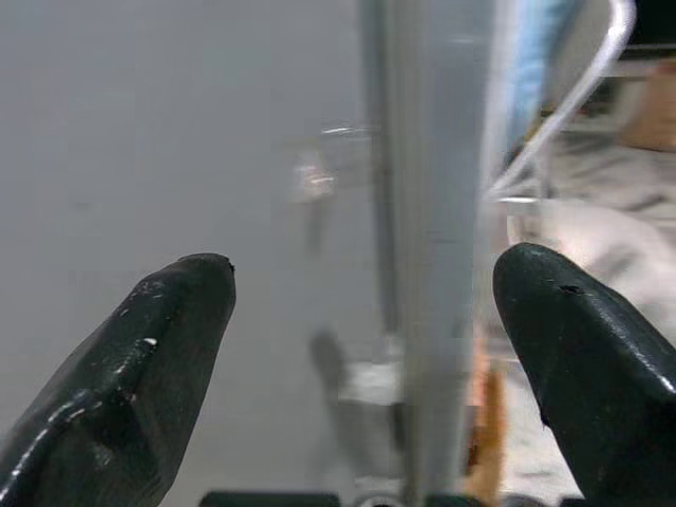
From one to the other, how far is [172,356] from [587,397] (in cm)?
6.7

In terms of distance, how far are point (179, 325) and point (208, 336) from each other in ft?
0.040

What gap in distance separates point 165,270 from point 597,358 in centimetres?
7.6

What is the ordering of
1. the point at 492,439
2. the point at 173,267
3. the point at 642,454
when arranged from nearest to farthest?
the point at 642,454 < the point at 173,267 < the point at 492,439

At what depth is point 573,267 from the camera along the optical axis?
84 mm

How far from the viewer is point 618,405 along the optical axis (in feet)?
0.208

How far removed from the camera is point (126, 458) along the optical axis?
0.062 metres

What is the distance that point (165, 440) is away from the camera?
0.068m

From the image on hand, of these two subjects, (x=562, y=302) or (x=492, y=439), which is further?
(x=492, y=439)

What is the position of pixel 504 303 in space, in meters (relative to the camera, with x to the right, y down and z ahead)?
(0.037, 0.012, 0.098)

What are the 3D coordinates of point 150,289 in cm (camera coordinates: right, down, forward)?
(-3.3, 0.7, 7.5)

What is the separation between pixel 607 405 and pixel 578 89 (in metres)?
0.850

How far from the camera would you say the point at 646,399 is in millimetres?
60

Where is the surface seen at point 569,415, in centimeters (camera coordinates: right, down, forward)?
(3.9, 2.8, 7.4)

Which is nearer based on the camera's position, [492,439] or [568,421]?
[568,421]

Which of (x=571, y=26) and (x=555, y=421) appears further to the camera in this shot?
(x=571, y=26)

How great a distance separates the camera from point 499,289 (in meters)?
0.102

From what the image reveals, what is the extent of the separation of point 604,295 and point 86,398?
0.264ft

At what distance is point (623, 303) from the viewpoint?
0.234 ft

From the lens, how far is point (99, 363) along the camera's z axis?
0.061 m

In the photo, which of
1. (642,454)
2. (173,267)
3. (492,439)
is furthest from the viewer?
(492,439)

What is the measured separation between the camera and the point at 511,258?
97 mm

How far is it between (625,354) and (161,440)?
7.1 cm
